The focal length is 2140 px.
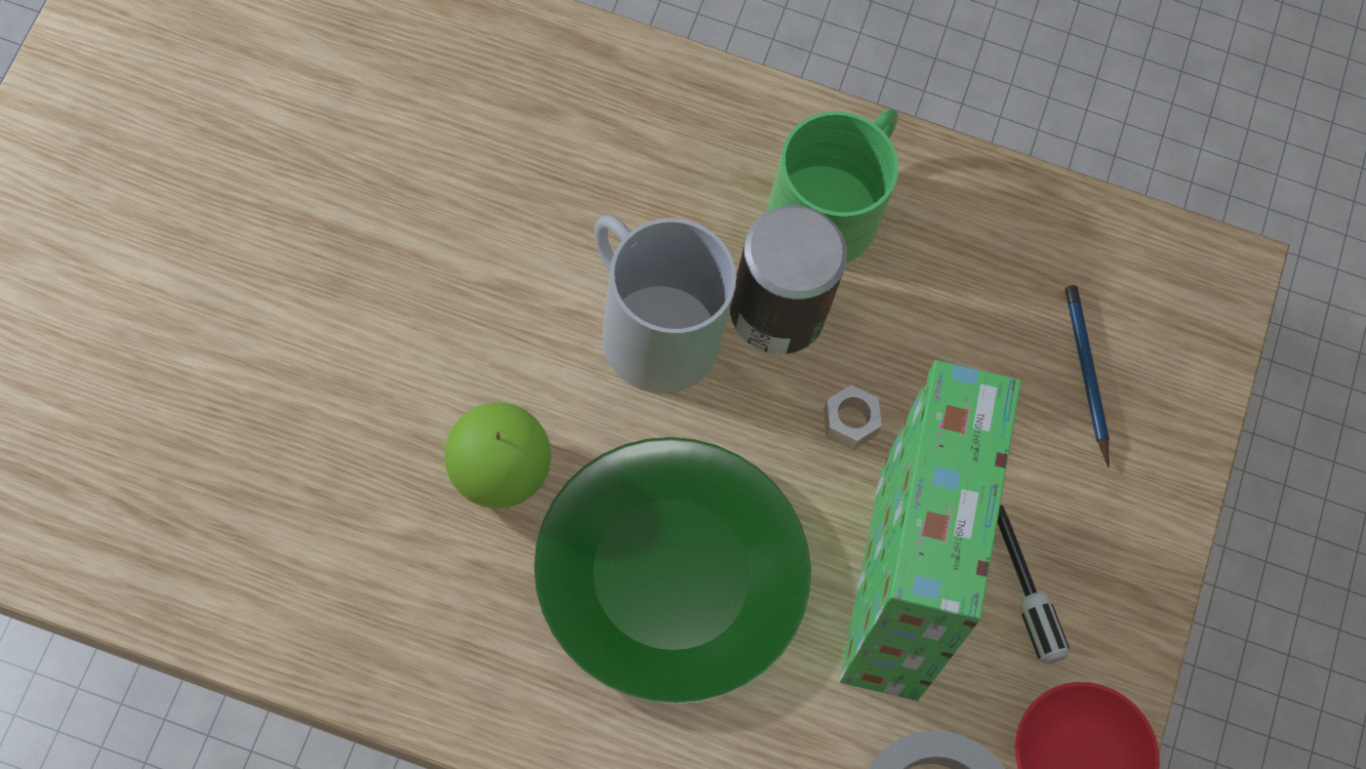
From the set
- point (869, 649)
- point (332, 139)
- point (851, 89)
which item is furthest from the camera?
point (851, 89)

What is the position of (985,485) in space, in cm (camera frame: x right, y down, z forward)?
(19.2, 6.4, 136.1)

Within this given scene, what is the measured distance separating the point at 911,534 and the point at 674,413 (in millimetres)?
297

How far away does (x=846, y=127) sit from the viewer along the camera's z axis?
1.616m

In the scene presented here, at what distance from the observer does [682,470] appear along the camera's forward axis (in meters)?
1.562

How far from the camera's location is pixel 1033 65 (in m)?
2.645

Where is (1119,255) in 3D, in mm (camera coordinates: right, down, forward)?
(341, -101, 1672)

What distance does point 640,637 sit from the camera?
1520 millimetres

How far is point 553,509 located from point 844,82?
120.7 centimetres

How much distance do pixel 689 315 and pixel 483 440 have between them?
0.685 ft

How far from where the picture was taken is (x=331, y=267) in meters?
1.612

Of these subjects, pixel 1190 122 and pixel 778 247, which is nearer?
pixel 778 247

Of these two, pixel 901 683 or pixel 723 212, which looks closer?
pixel 901 683

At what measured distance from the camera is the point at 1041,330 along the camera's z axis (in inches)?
64.65

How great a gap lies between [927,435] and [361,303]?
0.469 metres

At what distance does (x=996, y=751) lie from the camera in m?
1.514

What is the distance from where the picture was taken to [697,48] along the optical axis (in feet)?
5.613
